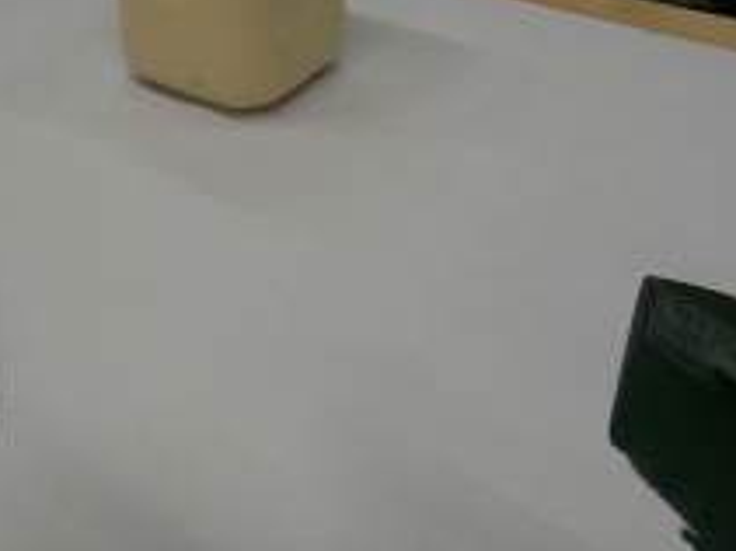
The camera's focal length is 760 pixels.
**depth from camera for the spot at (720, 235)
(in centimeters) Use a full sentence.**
Seen from the camera, the spot at (720, 235) lies at a depth of 29.0 centimeters.

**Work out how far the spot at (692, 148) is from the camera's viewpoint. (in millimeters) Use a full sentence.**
The spot at (692, 148) appears at a camera distance of 334 millimeters.

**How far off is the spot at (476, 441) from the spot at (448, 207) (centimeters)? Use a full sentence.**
Measured in 3D, the distance from the spot at (448, 207) to the spot at (476, 441) is 10.4 centimeters.

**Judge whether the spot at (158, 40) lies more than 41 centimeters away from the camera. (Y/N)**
N

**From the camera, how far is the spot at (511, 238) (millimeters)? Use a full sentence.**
In this image, the depth of the spot at (511, 238) is roughly 276 millimeters.

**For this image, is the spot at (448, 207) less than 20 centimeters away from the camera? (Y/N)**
N

